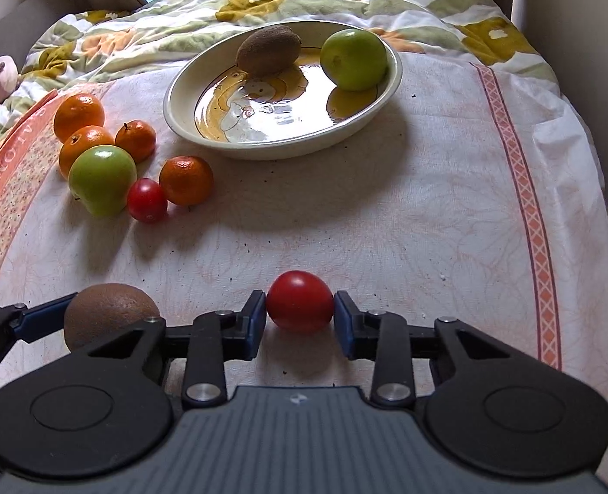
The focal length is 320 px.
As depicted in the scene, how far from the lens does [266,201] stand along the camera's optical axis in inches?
8.37

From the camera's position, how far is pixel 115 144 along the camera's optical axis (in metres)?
0.236

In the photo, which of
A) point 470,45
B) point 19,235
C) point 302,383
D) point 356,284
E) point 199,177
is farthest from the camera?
point 470,45

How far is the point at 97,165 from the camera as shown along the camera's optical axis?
0.194m

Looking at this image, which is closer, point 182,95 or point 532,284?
point 532,284

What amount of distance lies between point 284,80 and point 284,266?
18.3cm

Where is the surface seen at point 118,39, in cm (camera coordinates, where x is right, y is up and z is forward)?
(-65.4, 71.7, 81.9)

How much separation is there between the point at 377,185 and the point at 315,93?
10.8cm

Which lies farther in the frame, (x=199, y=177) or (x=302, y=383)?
(x=199, y=177)

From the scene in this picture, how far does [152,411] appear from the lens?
49mm

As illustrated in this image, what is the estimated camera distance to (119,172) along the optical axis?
0.664 feet

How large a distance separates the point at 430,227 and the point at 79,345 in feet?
0.696

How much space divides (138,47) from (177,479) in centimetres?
112.5

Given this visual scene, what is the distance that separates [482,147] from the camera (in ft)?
0.694

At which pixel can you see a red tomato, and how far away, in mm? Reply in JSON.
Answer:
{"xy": [300, 302], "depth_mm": 135}

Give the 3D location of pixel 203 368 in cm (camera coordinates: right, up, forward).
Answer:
(-2.3, -2.8, 6.8)

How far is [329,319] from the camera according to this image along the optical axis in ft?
0.460

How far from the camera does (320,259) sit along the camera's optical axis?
18.8 cm
